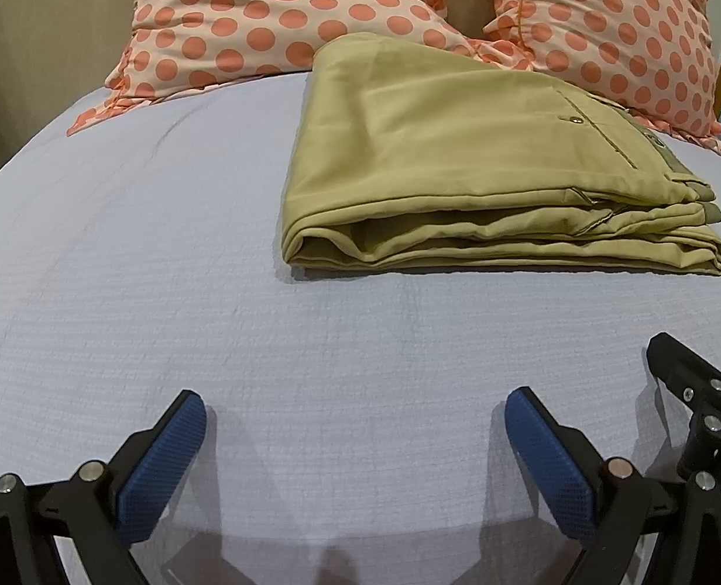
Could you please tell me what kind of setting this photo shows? It shows the top of a bed covered with a pale sheet.
In this picture, how far from the camera is the pale blue bed sheet at (124,276), in centimetres? Tell me briefly. It's roughly 15.0 cm from the lens.
How far does the pale blue bed sheet at (124,276) sit from the point at (349,151), in centimetres? Tell me briefly. Close to 13.0 cm.
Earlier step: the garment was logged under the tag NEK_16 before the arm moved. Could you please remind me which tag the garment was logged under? The garment was logged under the tag NEK_16.
Give me the direct distance from the point at (578,484) to the point at (580,454). Use centimetres. Tell me briefly. My estimate is 0.9 cm.
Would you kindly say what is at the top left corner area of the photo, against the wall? It is a pillow with an orange polka-dot pattern.
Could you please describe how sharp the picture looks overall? Fairly clear and in focus.
Is the point at (137,487) less than 3 cm from the camera? True or false? False
